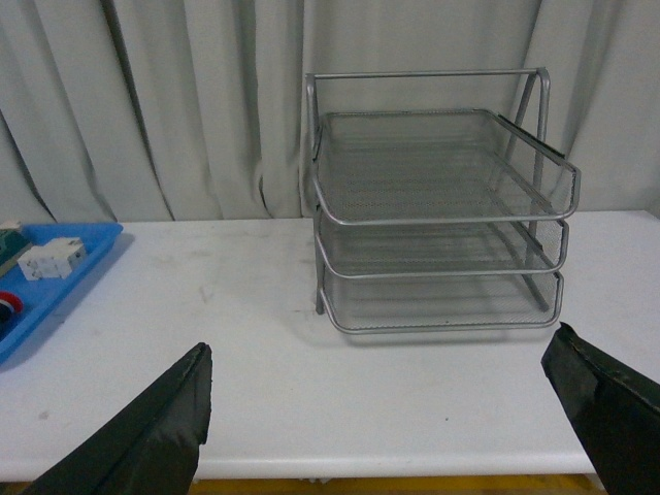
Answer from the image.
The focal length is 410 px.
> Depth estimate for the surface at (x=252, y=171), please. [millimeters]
682
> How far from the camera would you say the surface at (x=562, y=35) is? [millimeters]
574
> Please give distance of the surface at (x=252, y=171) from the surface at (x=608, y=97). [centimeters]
57.1
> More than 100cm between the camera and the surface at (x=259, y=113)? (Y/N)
N
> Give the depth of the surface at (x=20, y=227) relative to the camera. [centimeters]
65.7
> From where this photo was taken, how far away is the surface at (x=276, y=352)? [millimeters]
470
